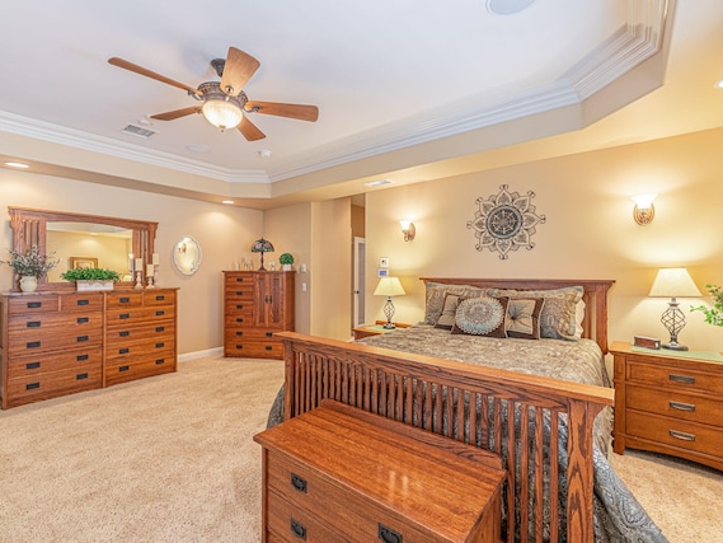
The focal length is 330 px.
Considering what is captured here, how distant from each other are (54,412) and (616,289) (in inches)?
210

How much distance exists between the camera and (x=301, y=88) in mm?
2610

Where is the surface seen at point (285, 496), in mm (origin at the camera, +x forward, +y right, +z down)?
(1497, -345, 1012)

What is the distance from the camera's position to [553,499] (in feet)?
4.37

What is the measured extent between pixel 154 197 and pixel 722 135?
6.02 m

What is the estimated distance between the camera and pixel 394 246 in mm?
4584

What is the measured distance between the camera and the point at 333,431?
1.68 meters

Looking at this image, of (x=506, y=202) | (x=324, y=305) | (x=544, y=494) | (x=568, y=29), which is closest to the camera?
(x=544, y=494)

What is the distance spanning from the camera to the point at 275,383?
400 centimetres

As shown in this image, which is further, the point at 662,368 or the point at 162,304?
the point at 162,304

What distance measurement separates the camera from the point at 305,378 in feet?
7.30

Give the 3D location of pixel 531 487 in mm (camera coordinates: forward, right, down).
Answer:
(1436, 718, 915)

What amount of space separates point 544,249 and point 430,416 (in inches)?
100

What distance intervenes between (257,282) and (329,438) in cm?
382

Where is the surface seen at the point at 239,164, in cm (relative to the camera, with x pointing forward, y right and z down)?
(451, -167, -145)

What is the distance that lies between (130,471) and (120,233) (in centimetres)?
319

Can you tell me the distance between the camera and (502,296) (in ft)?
10.8

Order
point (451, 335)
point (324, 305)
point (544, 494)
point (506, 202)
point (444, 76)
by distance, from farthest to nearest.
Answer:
point (324, 305)
point (506, 202)
point (451, 335)
point (444, 76)
point (544, 494)

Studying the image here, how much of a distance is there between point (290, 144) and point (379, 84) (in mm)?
1539

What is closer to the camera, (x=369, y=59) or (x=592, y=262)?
(x=369, y=59)

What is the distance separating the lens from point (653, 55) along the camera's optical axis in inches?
77.8

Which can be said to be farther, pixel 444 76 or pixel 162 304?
pixel 162 304

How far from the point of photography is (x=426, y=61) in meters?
2.31
